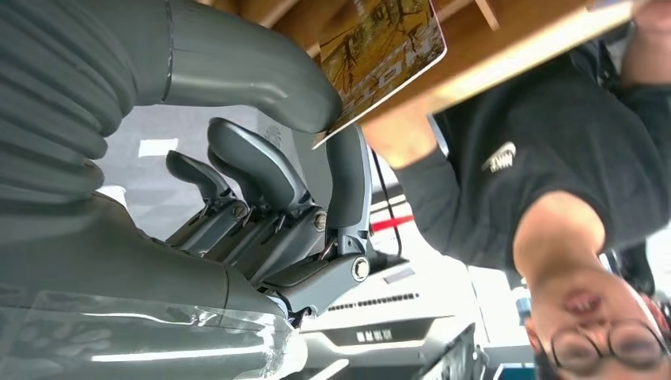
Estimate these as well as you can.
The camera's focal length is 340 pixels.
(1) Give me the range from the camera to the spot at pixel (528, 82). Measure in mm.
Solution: 636
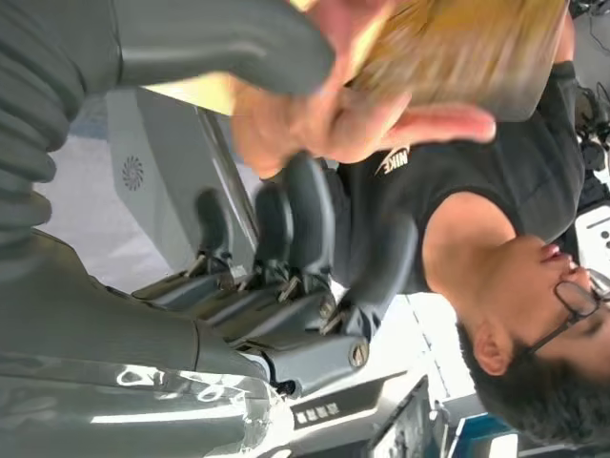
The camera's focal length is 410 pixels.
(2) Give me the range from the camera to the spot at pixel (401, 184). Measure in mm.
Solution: 615
